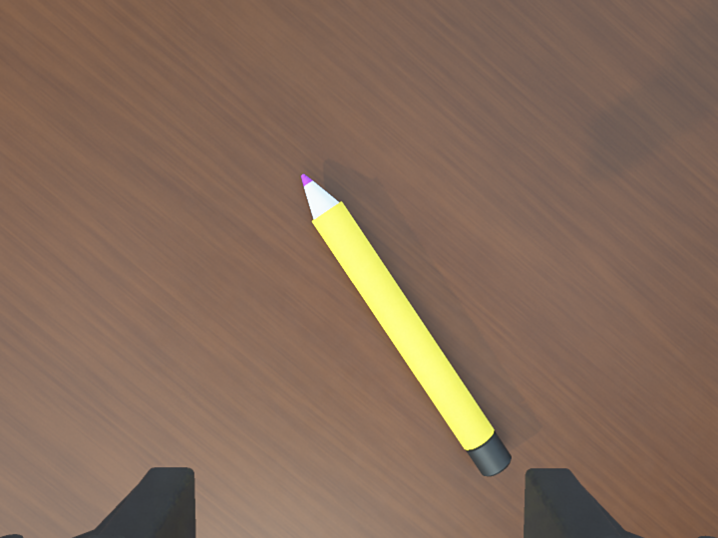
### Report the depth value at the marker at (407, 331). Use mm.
That's 232 mm.

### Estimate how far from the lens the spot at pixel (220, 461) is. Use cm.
Close to 24.1 cm.

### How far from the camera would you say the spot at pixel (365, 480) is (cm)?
Somewhere near 24.4 cm.

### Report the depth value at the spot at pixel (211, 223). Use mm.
240 mm from the camera.

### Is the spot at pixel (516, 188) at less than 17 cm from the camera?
no

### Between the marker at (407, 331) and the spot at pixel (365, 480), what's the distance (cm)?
Approximately 5.8 cm.

